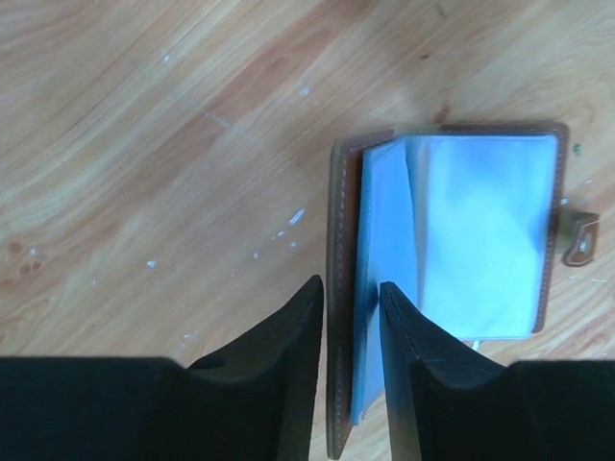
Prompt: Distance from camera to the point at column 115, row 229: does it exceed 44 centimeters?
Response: No

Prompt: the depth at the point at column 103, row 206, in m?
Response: 0.191 meters

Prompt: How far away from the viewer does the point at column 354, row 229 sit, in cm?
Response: 12.3 centimeters

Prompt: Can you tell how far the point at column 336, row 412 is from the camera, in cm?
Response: 12.4 centimeters

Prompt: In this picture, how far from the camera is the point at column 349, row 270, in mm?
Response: 124 millimeters

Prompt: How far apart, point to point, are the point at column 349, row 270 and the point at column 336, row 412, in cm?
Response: 4.3 centimeters

